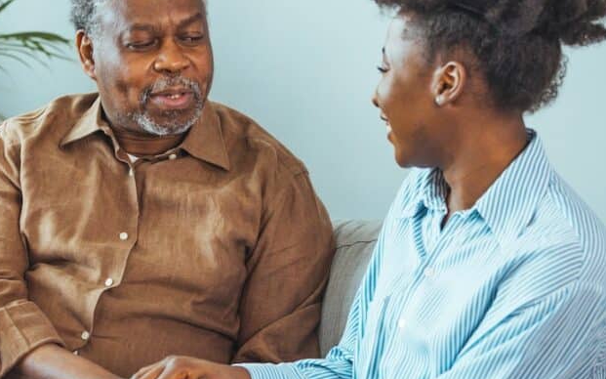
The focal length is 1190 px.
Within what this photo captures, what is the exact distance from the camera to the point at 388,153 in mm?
2401

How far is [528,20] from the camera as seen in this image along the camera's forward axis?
147 centimetres

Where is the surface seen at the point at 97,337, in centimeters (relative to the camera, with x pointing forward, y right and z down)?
(199, -35, 25)

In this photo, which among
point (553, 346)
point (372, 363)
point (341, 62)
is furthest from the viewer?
point (341, 62)

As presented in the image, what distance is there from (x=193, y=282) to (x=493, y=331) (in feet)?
2.32

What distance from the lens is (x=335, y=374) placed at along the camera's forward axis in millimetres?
1792

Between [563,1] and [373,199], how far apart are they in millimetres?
988

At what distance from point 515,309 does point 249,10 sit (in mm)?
1309

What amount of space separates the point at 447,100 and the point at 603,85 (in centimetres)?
68

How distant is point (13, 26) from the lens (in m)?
2.95

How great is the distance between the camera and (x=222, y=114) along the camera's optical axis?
218 centimetres

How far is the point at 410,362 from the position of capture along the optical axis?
157cm

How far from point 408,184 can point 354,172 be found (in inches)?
26.9

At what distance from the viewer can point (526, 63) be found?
150 centimetres

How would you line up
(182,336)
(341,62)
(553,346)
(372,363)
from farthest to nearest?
(341,62) > (182,336) > (372,363) > (553,346)

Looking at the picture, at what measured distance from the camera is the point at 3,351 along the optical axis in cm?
189

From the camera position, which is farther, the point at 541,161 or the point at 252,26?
the point at 252,26

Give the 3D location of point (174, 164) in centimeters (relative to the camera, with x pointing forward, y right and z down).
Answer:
(208, -23, -4)

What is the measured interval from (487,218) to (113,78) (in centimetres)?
81

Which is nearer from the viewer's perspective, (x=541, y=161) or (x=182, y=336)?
(x=541, y=161)

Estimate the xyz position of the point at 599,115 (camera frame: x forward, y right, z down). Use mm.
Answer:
(2136, 521, -129)

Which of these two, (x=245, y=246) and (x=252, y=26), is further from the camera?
(x=252, y=26)

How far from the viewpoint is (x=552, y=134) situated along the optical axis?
7.20 ft
